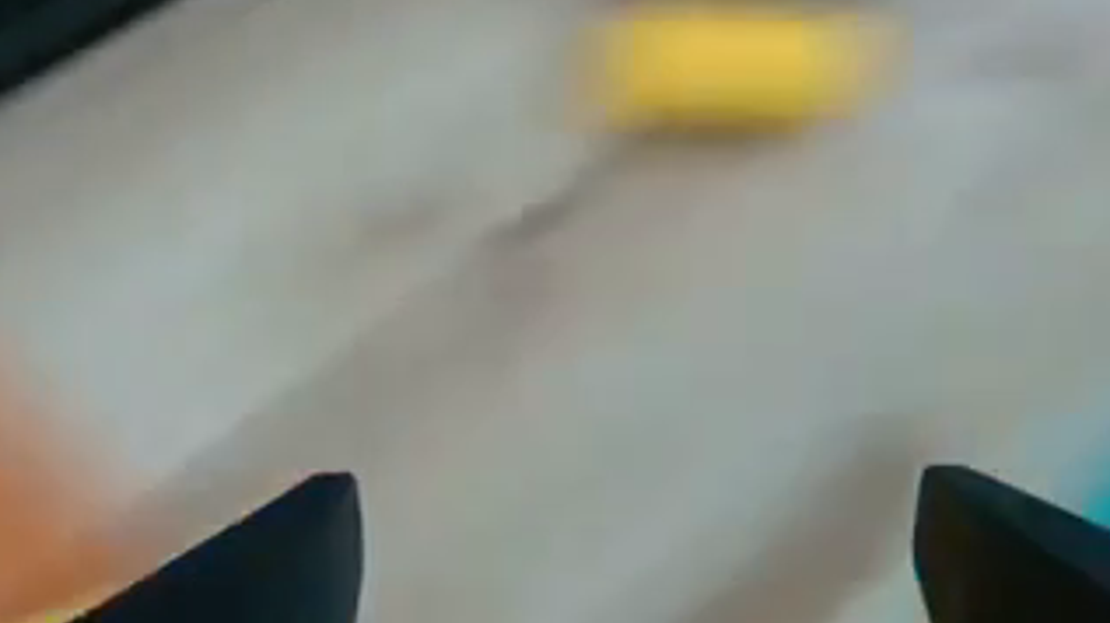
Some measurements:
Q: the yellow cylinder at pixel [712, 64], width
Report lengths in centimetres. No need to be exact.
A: 3
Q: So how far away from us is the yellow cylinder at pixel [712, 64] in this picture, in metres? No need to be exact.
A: 0.29
